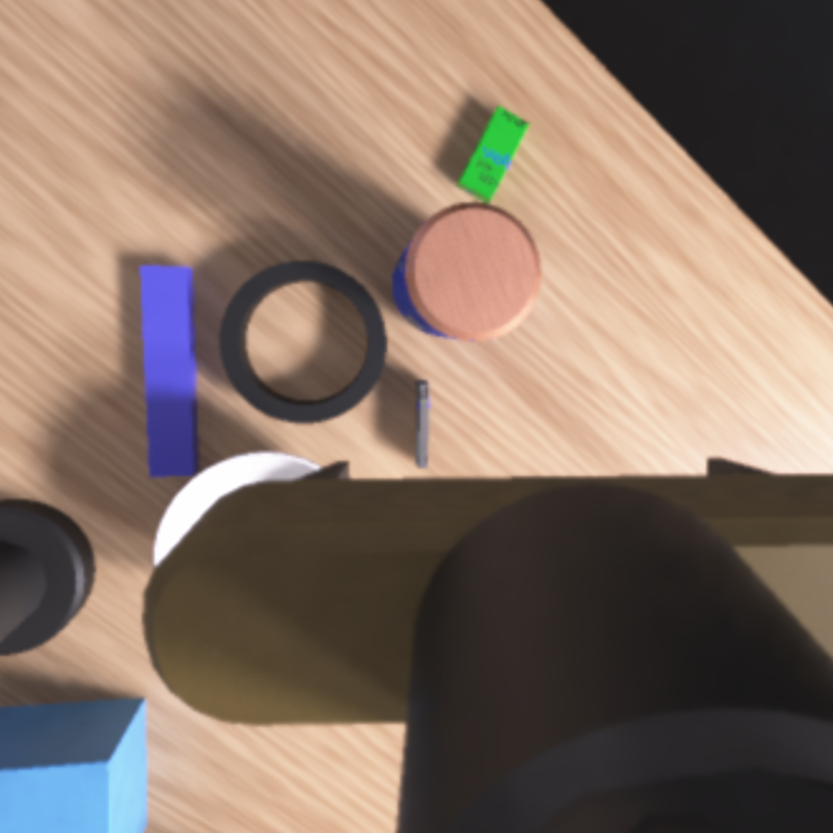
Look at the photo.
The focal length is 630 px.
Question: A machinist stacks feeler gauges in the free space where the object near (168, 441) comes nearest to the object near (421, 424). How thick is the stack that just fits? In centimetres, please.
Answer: 13.7

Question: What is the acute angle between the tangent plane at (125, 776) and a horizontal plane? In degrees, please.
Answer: 90

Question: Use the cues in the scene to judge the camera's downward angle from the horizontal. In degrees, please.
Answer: 80

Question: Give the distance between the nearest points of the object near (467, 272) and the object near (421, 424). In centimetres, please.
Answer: 3.0

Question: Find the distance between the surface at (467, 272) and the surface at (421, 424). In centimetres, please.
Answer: 13.2

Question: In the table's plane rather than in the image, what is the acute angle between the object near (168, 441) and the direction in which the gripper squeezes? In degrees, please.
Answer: 90

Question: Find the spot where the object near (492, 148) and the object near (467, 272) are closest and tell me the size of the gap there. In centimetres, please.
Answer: 2.9

